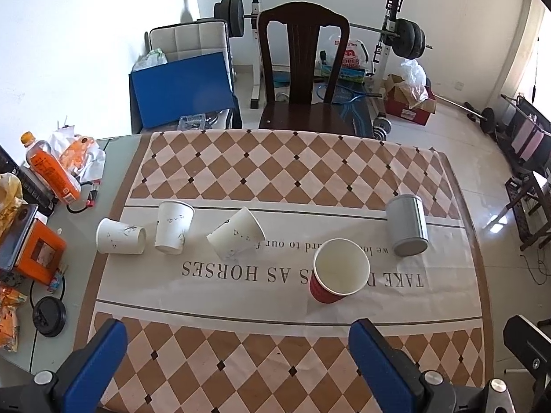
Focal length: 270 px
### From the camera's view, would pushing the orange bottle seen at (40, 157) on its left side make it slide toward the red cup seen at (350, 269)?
yes

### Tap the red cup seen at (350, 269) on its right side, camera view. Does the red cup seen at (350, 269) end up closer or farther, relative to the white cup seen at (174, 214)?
closer

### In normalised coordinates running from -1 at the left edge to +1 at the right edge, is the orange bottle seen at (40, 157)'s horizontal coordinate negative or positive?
negative

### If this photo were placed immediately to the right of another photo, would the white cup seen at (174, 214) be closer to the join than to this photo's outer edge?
yes

